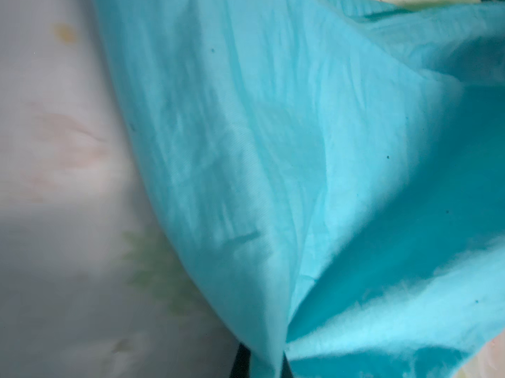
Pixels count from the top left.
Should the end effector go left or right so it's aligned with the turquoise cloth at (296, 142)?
My answer: right.
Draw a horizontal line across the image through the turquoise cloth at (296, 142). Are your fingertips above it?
No.
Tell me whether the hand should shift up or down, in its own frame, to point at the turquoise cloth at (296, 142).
Move up.
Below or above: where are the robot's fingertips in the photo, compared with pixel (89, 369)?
The robot's fingertips appear above pixel (89, 369) in the photo.
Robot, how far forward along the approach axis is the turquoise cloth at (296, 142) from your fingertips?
About 1.5 in, forward only.
